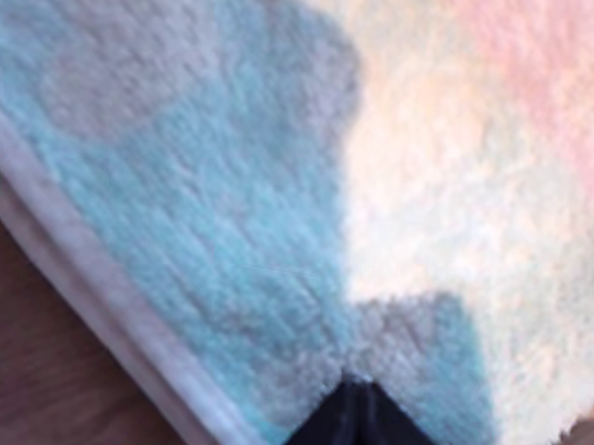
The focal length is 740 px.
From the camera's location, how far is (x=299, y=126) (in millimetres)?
124

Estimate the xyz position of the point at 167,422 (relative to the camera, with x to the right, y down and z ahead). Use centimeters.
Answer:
(-2.1, 3.3, 12.1)

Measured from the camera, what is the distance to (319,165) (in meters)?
0.124

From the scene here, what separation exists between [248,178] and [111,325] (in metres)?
0.032

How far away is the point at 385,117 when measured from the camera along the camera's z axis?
127mm

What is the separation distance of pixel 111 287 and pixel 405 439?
0.162 ft

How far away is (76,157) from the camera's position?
0.118 m

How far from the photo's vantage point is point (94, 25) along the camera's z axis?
0.123 meters

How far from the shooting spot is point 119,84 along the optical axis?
121mm

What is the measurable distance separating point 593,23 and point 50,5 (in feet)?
0.306

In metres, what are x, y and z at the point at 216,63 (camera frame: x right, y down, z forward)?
(-0.013, -0.026, 0.124)

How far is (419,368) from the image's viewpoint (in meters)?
0.120

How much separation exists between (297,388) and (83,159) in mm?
49

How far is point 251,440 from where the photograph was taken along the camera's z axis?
0.365ft

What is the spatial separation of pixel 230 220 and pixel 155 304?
1.8 centimetres

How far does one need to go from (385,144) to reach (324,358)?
0.038m

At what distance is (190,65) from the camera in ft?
0.406

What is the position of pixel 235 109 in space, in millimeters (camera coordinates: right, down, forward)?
(-10, -19, 124)
